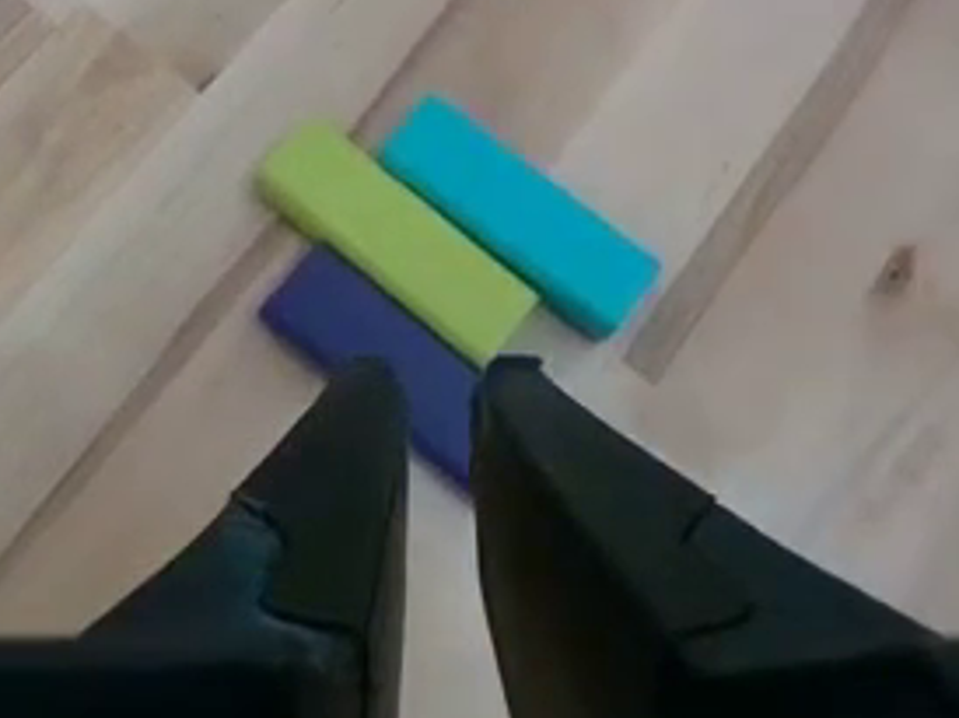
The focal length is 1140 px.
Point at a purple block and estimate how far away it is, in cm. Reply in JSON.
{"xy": [334, 316], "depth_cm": 28.3}
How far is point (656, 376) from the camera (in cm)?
29.8
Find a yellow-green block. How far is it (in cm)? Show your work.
Pixel: (323, 180)
Edge pixels: (276, 145), (509, 336)
Size in pixels = √((509 - 276)² + (336 - 145)²) = 301 px
Actual size ≈ 7.7 cm
Depth = focal length · actual size / size in pixels = 1140 · 7.7 / 301 = 29.2 cm
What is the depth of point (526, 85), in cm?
31.9
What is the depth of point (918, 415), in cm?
29.9
